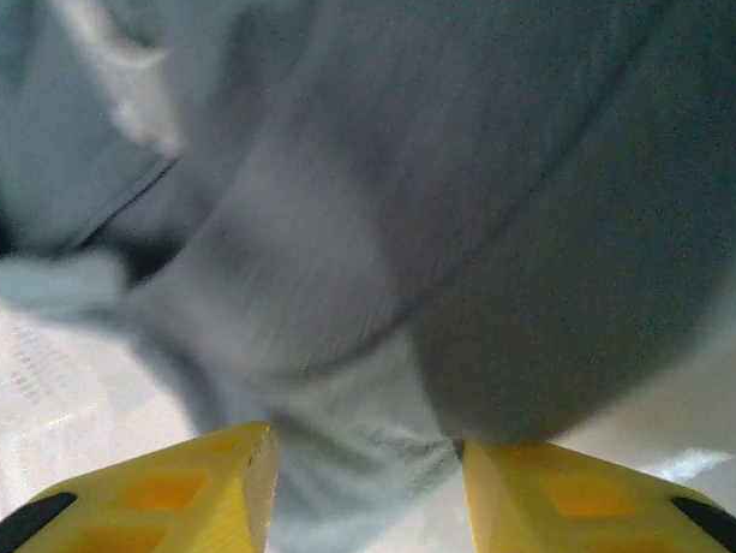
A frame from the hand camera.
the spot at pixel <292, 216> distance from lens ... 11 cm
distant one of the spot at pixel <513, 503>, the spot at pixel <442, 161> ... the spot at pixel <442, 161>
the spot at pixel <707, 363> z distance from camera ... 8 cm
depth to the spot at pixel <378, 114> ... 9 cm
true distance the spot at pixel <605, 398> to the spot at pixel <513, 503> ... 3 cm
